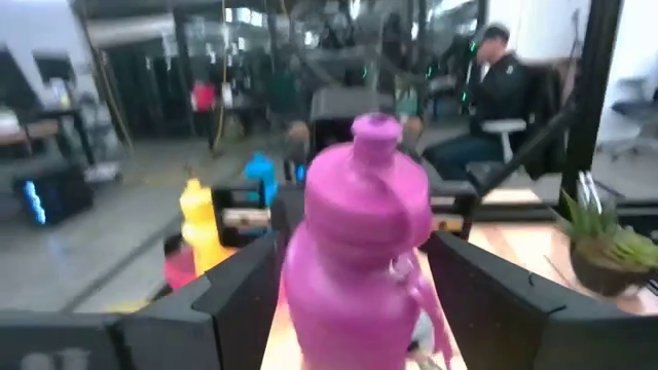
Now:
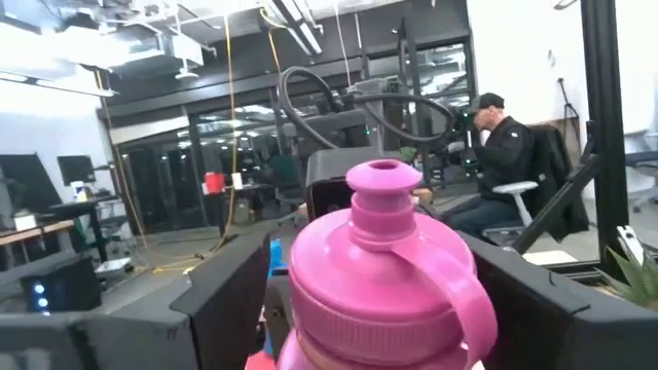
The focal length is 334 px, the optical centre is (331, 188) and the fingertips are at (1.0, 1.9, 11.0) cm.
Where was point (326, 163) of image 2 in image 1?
[328, 102]
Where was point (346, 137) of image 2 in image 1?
[346, 69]
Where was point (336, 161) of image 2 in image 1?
[337, 101]
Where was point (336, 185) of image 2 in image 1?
[336, 122]
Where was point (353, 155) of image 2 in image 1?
[352, 95]
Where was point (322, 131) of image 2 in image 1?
[324, 67]
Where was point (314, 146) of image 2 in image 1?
[316, 82]
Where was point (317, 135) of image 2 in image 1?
[319, 74]
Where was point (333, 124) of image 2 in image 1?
[335, 61]
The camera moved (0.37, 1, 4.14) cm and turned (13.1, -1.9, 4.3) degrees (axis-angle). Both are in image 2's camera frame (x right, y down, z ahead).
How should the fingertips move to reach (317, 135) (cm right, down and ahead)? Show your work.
Match in image 1: (319, 74)
Lens distortion: small
Corrected for the turn = (319, 74) rotated by (-13.1, 1.9, -4.3) degrees = (325, 155)
Shift in y = 155 - 135 = 20 px
Pixels from centre = 155 - 188 = -33 px
Depth = (focal length × move down - pixels from centre × move ahead) / shift = (334 × 1 - (-33) × 4.14) / 20 = (334 - (-136.62)) / 20 = 470.62 / 20 = 23.5 cm
Right of the camera = (x - centre x) × depth / focal length = (317 - 331) × 23.5 / 334 = -1.0 cm
Down from the camera = (y - centre y) × depth / focal length = (135 - 188) × 23.5 / 334 = -3.7 cm
Offset = (right, down, depth) - fingertips = (-1.0, -3.7, 23.5) - (1.0, 1.9, 11.0) = (-2.0, -5.6, 12.5) cm
Between the fingers? no
